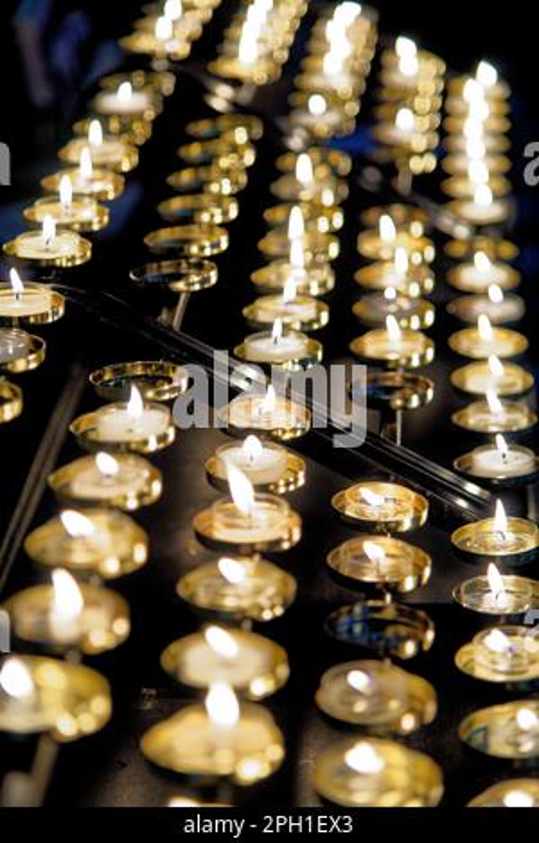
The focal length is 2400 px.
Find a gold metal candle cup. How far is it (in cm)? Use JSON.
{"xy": [205, 750], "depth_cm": 86.1}
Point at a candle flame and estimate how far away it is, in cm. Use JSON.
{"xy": [65, 597], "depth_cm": 89.6}
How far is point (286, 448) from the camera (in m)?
1.092
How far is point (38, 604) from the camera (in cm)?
91.0
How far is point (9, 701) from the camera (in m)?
0.865
